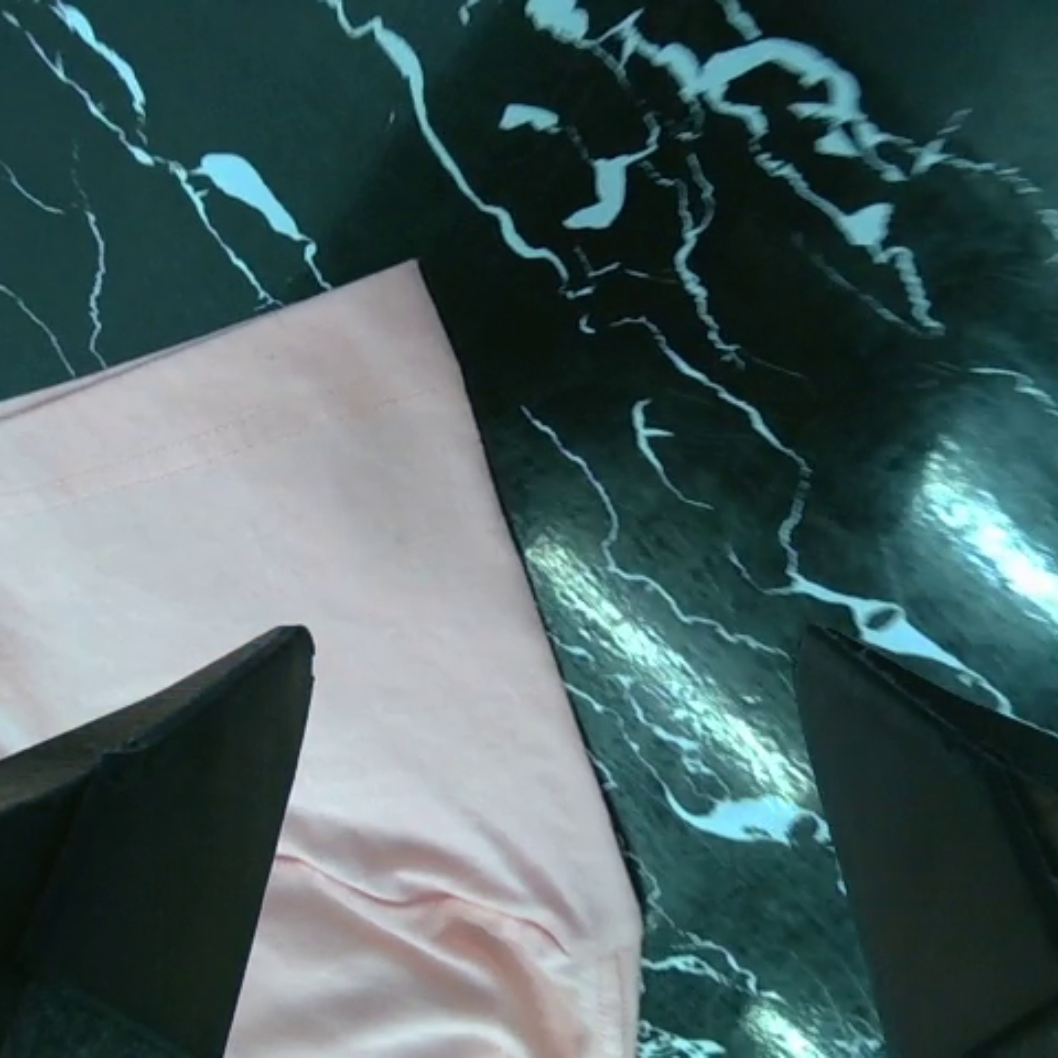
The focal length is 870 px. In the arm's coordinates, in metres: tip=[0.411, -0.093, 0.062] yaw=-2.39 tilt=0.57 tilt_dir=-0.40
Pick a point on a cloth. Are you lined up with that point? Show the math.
Cloth: at (89, 538)
Going straight down, the gripper lands at: (609, 545)
Gap right in the picture ≈ -0.143 m
Gap up in the picture ≈ -0.010 m
Picture right, in the arm's axes = (cos(yaw), sin(yaw)) = (cos(-2.39), sin(-2.39)) = (-0.731, -0.683)
Picture up, in the arm's axes = (-sin(yaw), cos(yaw)) = (0.683, -0.731)
Move = gap right × picture right + gap up × picture up = -0.143 × (-0.731, -0.683) + (-0.010) × (0.683, -0.731) = (0.098, 0.105) m
Target = tip + move = (0.411, -0.093) + (0.098, 0.105) = (0.509, 0.012) m
Length of the move = √(0.098² + 0.105²) = 0.144 m
Lined up (within 0.02 m)? 0.144 ≥ 0.02, so no
